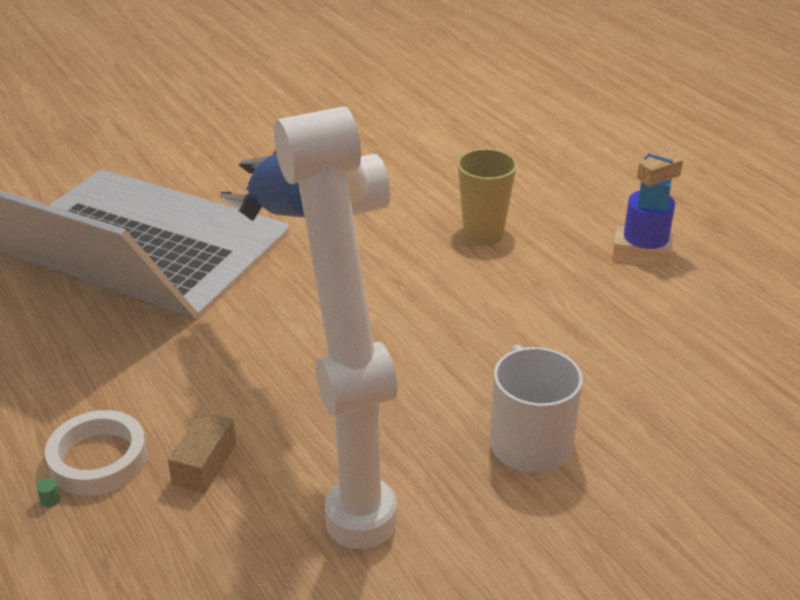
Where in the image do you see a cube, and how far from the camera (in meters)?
[654,196], 1.368 meters

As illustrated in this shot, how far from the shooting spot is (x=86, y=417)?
1.167m

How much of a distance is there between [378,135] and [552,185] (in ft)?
0.982

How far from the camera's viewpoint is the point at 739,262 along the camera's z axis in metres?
1.431

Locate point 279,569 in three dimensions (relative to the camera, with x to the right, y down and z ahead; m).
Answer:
(-0.115, 0.258, 1.034)

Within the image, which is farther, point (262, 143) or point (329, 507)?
point (262, 143)

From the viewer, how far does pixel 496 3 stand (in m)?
2.130

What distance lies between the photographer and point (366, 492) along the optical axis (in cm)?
102.2

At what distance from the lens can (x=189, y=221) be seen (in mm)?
1493

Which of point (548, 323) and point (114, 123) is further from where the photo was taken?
point (114, 123)

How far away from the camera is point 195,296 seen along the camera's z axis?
135.7cm

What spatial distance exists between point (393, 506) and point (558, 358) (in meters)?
0.239

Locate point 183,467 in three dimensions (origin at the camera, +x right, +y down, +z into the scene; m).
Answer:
(-0.219, 0.170, 1.096)

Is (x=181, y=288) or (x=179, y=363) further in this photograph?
(x=181, y=288)

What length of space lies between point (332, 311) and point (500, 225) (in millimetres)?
573

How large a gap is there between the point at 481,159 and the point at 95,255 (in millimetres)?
520

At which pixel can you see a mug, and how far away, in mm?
[530,424], 1092 mm

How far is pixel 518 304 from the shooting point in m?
1.361

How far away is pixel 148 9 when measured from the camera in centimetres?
211.2
